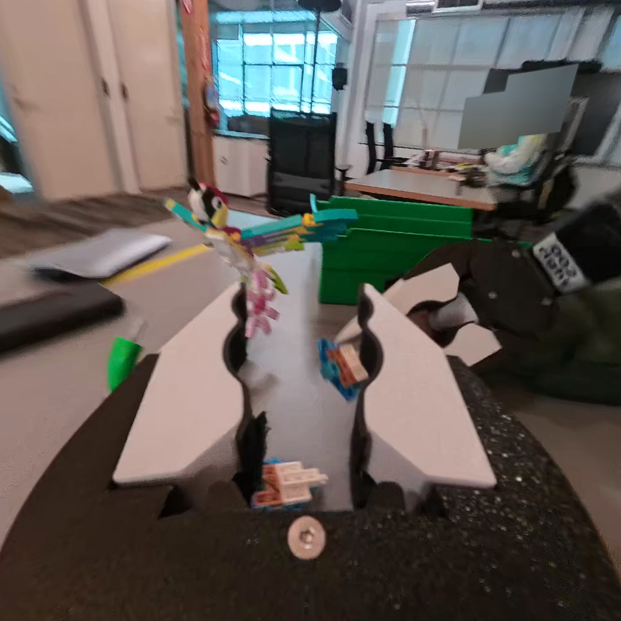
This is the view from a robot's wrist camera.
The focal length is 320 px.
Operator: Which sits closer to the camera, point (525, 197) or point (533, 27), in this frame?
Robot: point (525, 197)
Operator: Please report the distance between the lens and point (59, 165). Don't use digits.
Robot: eleven feet
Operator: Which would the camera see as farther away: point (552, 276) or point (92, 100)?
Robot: point (92, 100)
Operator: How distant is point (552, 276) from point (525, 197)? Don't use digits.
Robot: eleven feet
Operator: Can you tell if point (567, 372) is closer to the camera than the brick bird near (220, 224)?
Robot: no
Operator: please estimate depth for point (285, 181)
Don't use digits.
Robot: seven feet
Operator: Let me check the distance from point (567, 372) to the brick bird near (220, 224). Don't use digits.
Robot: one foot
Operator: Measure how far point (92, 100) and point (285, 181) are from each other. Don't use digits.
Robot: ten feet
